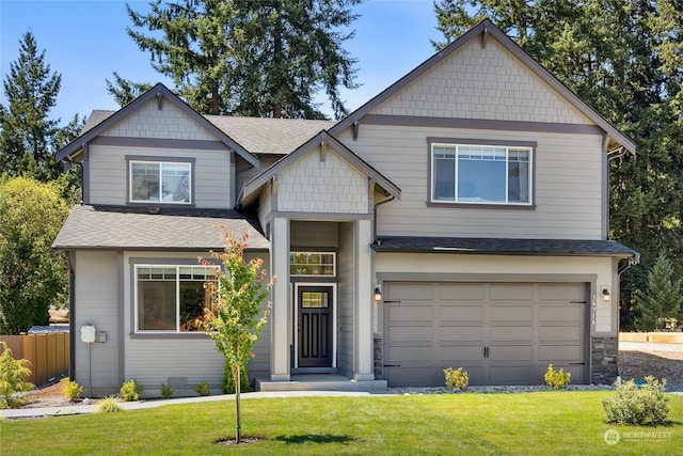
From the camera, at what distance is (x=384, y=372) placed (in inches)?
633

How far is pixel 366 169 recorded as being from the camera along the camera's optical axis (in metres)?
15.1

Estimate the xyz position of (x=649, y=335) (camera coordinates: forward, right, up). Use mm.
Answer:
(25812, 10699, -3746)

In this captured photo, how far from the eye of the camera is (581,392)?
14.6 meters

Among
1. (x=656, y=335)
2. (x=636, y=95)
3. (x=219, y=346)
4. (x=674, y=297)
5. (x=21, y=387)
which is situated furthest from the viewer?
(x=636, y=95)

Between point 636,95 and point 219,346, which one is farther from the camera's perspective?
point 636,95

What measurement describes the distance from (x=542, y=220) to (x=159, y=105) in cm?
936

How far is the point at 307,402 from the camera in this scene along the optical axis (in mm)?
13031

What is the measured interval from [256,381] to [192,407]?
2.86m

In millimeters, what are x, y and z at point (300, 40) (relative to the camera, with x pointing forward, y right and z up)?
(34875, -1929, 8819)

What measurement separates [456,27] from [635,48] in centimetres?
880

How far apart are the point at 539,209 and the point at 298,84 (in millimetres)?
20086

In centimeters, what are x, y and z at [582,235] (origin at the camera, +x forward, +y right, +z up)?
(1739, 563, -17)

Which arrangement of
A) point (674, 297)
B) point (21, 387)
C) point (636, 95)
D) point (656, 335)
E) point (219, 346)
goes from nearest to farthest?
point (219, 346), point (21, 387), point (656, 335), point (674, 297), point (636, 95)

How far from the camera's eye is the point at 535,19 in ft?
114

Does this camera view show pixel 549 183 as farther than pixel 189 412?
Yes

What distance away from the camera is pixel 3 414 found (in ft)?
45.0

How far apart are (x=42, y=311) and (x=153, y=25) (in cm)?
1490

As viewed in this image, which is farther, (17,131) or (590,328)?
(17,131)

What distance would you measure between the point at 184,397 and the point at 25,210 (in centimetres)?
1510

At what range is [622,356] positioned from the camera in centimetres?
2223

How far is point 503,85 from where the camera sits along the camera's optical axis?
1719 centimetres

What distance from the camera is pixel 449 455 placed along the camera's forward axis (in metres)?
9.31
